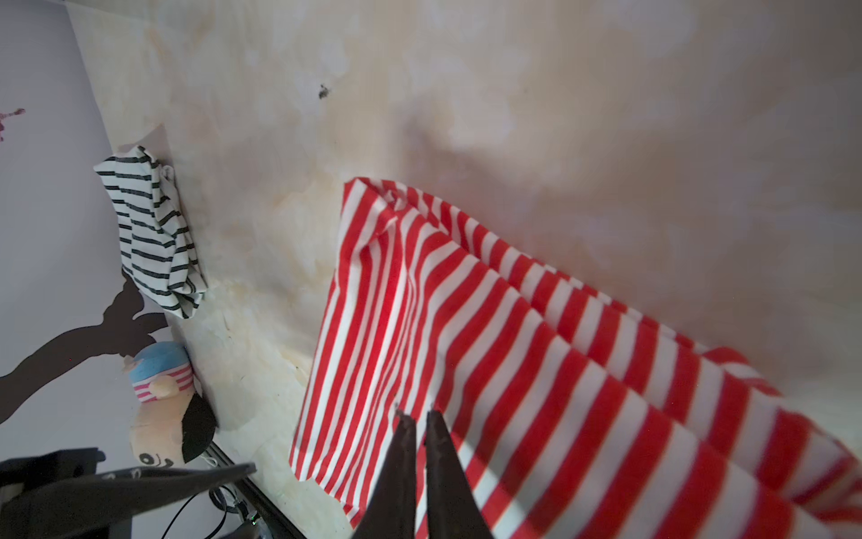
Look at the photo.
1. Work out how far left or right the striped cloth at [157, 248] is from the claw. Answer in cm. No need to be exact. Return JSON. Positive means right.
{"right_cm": -31}
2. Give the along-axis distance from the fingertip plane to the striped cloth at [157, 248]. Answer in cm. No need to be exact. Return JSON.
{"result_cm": 27}
